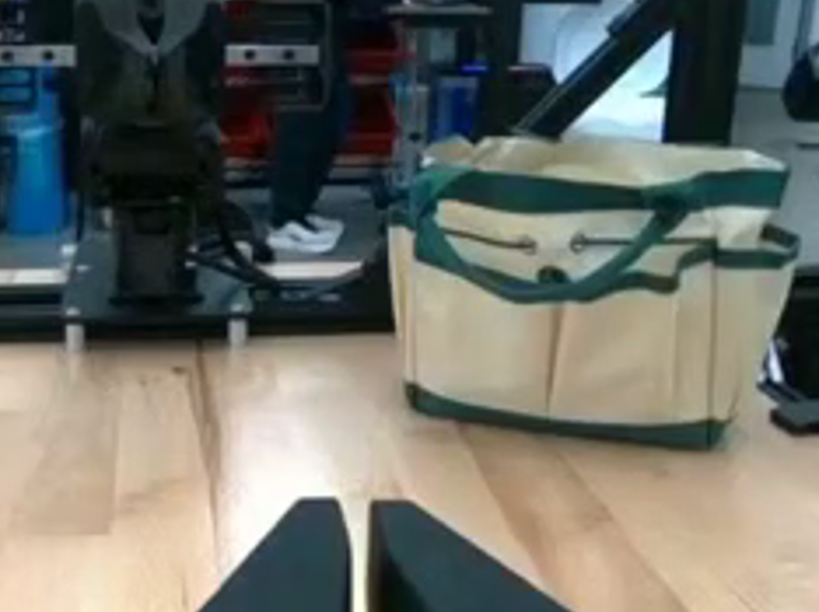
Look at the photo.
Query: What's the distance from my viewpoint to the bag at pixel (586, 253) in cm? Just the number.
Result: 55.2
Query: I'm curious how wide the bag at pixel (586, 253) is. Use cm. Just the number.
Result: 19.7
